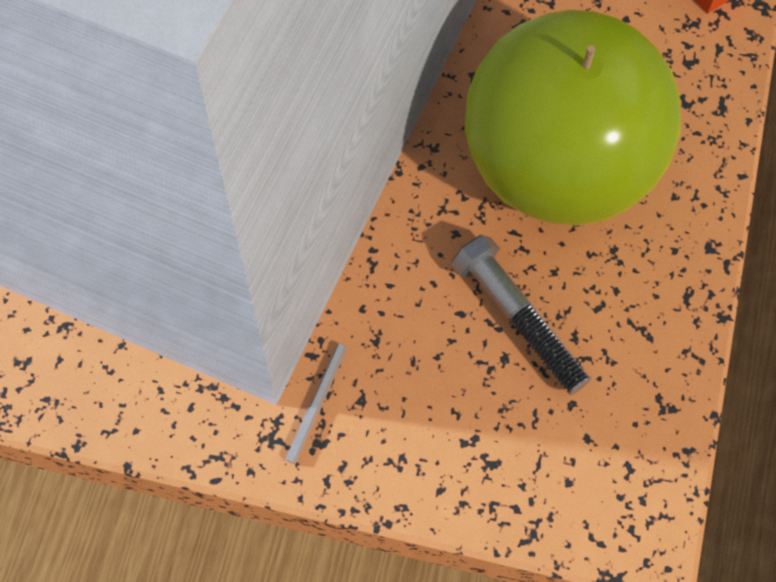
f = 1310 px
How far does the bolt located at (519, 310) lie from the point of view of this shot? Round it.
=> 45 centimeters
Can you tell me which is farther away, pixel (406, 50) or pixel (217, 6)?
=> pixel (406, 50)
Say whether pixel (609, 259) sits closer to the lens than pixel (78, 17) does.
=> nope
I want the one farther from the camera, pixel (187, 296) or pixel (116, 367).
=> pixel (116, 367)
If you stretched a string from pixel (187, 296) straight to the bolt located at (519, 310), how long would it be? Round it.
=> 13 centimeters
Guess how far pixel (546, 335) is from the lens. Round it.
=> 45 centimeters
